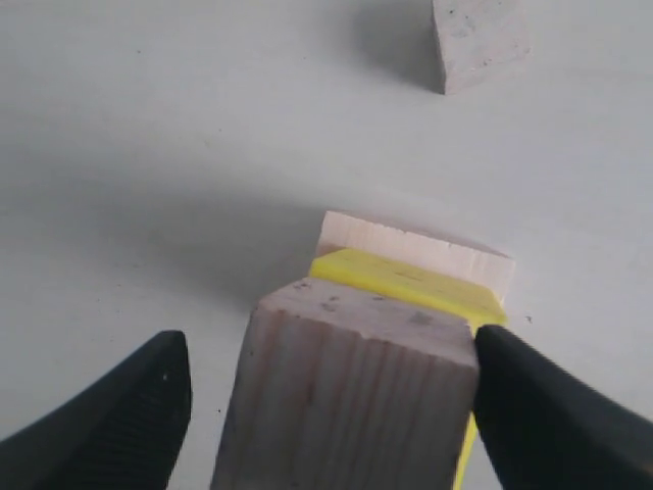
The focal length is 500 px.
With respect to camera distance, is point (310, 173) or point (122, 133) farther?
point (122, 133)

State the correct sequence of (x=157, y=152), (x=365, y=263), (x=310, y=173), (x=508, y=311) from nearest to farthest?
(x=365, y=263)
(x=508, y=311)
(x=310, y=173)
(x=157, y=152)

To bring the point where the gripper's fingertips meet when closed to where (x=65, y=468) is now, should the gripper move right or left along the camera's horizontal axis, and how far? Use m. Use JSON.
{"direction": "left", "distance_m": 0.036}

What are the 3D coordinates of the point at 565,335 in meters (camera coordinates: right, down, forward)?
(0.128, 0.059, 0.269)

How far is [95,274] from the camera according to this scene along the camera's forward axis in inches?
13.23

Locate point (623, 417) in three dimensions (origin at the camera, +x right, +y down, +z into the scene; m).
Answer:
(0.046, 0.030, 0.078)

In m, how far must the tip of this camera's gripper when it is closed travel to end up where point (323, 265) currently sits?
0.043

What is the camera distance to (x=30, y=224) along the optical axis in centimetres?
34.8

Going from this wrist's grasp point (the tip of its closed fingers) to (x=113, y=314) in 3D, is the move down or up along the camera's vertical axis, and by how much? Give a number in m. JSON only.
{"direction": "down", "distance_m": 0.026}

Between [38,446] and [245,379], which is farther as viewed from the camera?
[245,379]

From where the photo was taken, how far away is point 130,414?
8.8cm

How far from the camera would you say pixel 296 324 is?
0.329ft

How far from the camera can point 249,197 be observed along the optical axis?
309mm

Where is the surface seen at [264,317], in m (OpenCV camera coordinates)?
(-0.012, 0.019, 0.102)

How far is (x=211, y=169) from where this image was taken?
0.315m

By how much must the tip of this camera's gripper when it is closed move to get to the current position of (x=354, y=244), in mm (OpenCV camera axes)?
(11, -25, 93)

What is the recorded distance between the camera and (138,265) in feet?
1.077

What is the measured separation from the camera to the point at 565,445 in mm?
78

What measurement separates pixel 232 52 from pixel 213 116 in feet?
0.133

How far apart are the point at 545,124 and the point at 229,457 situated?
0.782 feet

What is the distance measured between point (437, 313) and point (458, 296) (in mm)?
27

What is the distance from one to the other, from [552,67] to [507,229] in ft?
0.290

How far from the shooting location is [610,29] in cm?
26.2

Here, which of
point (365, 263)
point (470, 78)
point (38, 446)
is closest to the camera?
point (38, 446)

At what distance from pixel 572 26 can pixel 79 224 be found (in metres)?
0.320

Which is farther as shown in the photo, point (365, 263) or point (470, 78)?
point (470, 78)

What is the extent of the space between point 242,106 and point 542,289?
20.2 centimetres
